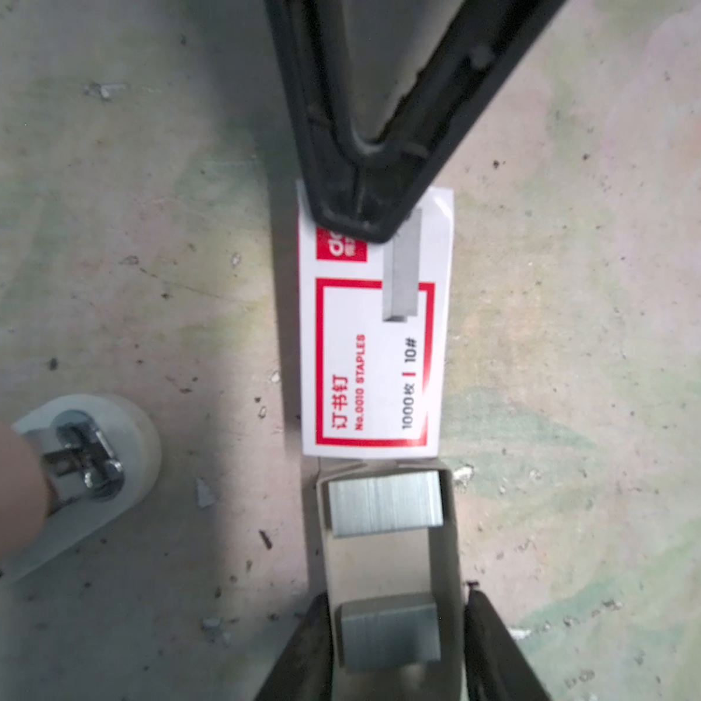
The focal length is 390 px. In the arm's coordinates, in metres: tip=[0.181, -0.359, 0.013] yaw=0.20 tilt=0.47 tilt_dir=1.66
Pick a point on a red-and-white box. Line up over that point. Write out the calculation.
Red-and-white box: pixel (374, 375)
Spot straight below the gripper: (394, 610)
Error right in the image ≈ -0.005 m
Error up in the image ≈ 0.052 m
Image right, in the arm's axes = (cos(yaw), sin(yaw)) = (cos(0.20), sin(0.20)) = (0.980, 0.199)
Image up, in the arm's axes = (-sin(yaw), cos(yaw)) = (-0.199, 0.980)
Move = error right · image right + error up · image up = -0.005 · (0.980, 0.199) + 0.052 · (-0.199, 0.980) = (-0.015, 0.050) m
Goal = tip + move = (0.181, -0.359) + (-0.015, 0.050) = (0.166, -0.309) m
Length of the move = √((-0.015)² + 0.050²) = 0.052 m
Lined up before moving (within 0.02 m)? 0.052 ≥ 0.02, so no
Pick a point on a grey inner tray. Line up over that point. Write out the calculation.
Grey inner tray: pixel (380, 564)
Spot straight below the gripper: (394, 610)
Error right in the image ≈ -0.003 m
Error up in the image ≈ 0.013 m
Image right, in the arm's axes = (cos(yaw), sin(yaw)) = (cos(0.20), sin(0.20)) = (0.980, 0.199)
Image up, in the arm's axes = (-sin(yaw), cos(yaw)) = (-0.199, 0.980)
Move = error right · image right + error up · image up = -0.003 · (0.980, 0.199) + 0.013 · (-0.199, 0.980) = (-0.006, 0.012) m
Goal = tip + move = (0.181, -0.359) + (-0.006, 0.012) = (0.175, -0.347) m
Length of the move = √((-0.006)² + 0.012²) = 0.013 m
Lined up before moving (within 0.02 m)? 0.013 < 0.02, so yes
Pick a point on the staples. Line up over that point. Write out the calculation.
Staples: pixel (385, 507)
Spot straight below the gripper: (394, 610)
Error right in the image ≈ -0.002 m
Error up in the image ≈ 0.026 m
Image right, in the arm's axes = (cos(yaw), sin(yaw)) = (cos(0.20), sin(0.20)) = (0.980, 0.199)
Image up, in the arm's axes = (-sin(yaw), cos(yaw)) = (-0.199, 0.980)
Move = error right · image right + error up · image up = -0.002 · (0.980, 0.199) + 0.026 · (-0.199, 0.980) = (-0.007, 0.025) m
Goal = tip + move = (0.181, -0.359) + (-0.007, 0.025) = (0.174, -0.334) m
Length of the move = √((-0.007)² + 0.025²) = 0.026 m
Lined up before moving (within 0.02 m)? 0.026 ≥ 0.02, so no
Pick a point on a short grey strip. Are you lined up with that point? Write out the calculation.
Short grey strip: pixel (402, 267)
Spot straight below the gripper: (394, 610)
Error right in the image ≈ 0.001 m
Error up in the image ≈ 0.072 m
Image right, in the arm's axes = (cos(yaw), sin(yaw)) = (cos(0.20), sin(0.20)) = (0.980, 0.199)
Image up, in the arm's axes = (-sin(yaw), cos(yaw)) = (-0.199, 0.980)
Move = error right · image right + error up · image up = 0.001 · (0.980, 0.199) + 0.072 · (-0.199, 0.980) = (-0.013, 0.071) m
Goal = tip + move = (0.181, -0.359) + (-0.013, 0.071) = (0.168, -0.288) m
Length of the move = √((-0.013)² + 0.071²) = 0.072 m
Lined up (within 0.02 m)? 0.072 ≥ 0.02, so no
